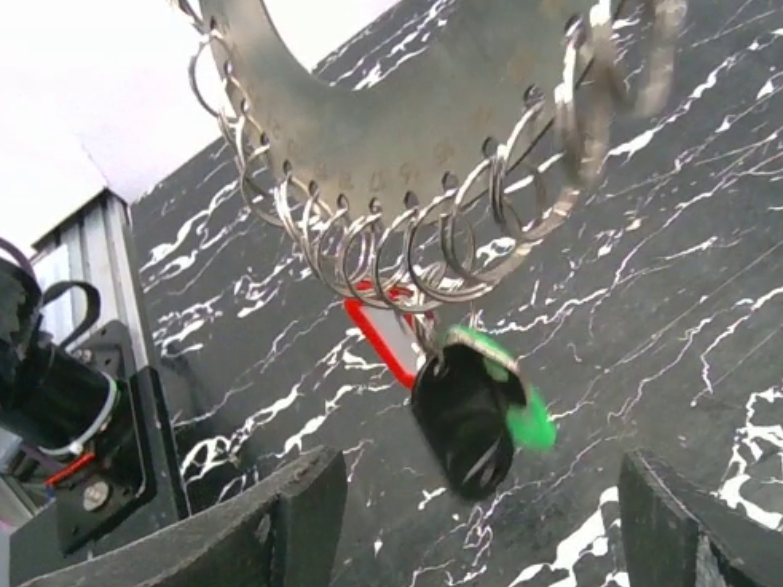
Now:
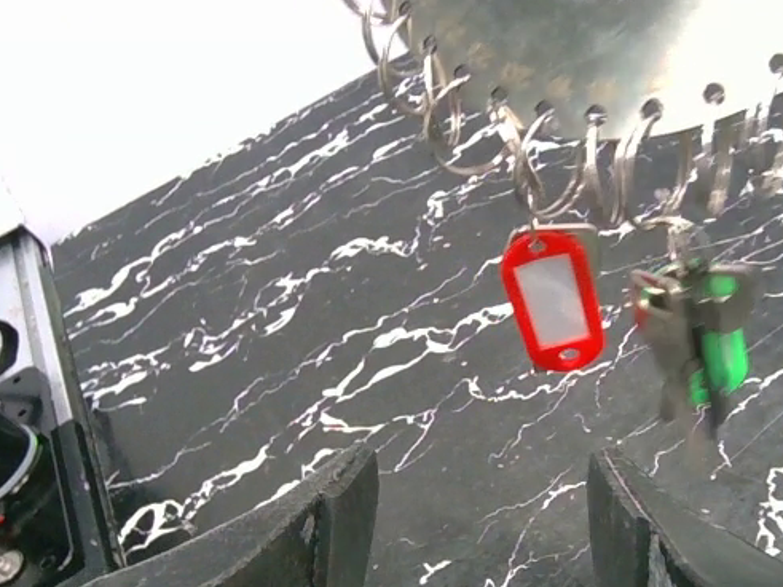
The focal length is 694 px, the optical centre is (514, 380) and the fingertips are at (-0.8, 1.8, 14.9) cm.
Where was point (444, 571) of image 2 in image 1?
[439, 498]
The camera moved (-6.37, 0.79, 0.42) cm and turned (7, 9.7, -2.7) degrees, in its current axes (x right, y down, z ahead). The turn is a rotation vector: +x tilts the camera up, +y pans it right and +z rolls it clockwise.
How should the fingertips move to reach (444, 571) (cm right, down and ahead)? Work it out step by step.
Same point in image 1: (439, 498)
Lens distortion: small
With the camera's turn undone = (439, 498) rotated by (-7, -9.7, 2.7) degrees = (305, 587)
Disparity in x = 305 − 444 = -139 px
Pixels from centre = 305 − 514 = -209 px
Depth = (focal length × move right − pixels from centre × move ahead) / disparity = (694 × (-6.37) − (-209) × 0.42) / (-139) = (-4420.78 − (-87.78)) / (-139) = -4333 / (-139) = 31.2 cm
Right of the camera = (x − centre x) × depth / focal length = (444 − 514) × 31.2 / 694 = -3.1 cm
Down from the camera = (y − centre y) × depth / focal length = (571 − 380) × 31.2 / 694 = 8.6 cm
From the fingertips = (right, down, depth) − fingertips = (-3.1, 8.6, 31.2) − (-0.8, 1.8, 14.9) = (-2.3, 6.8, 16.3) cm
Between the fingers? no
